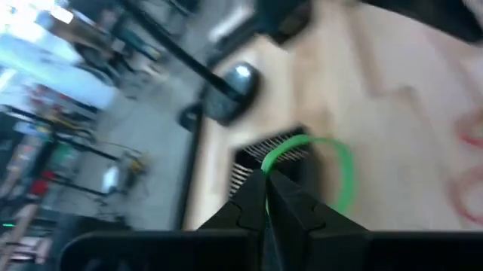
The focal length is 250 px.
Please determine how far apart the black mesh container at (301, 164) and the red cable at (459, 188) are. roughly 14.2 centimeters
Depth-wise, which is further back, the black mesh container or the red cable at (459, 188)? the black mesh container
